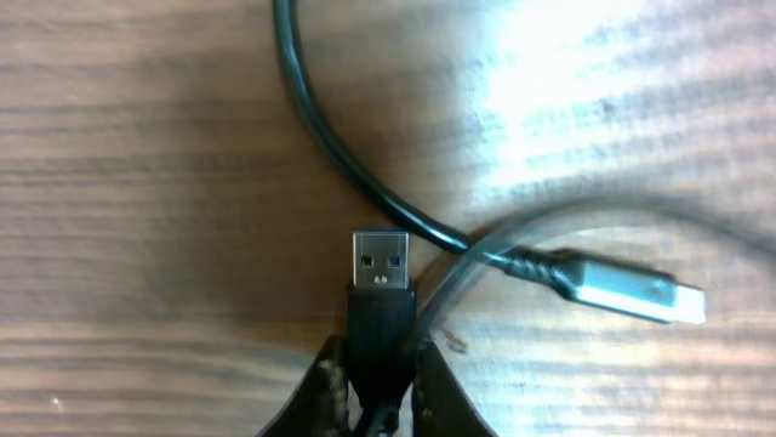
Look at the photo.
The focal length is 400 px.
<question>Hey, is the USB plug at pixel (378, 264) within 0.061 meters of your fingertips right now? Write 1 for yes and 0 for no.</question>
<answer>1</answer>
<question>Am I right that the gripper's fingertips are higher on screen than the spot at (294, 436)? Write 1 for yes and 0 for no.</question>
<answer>1</answer>
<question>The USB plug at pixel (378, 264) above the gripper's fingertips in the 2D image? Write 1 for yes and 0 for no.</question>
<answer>1</answer>
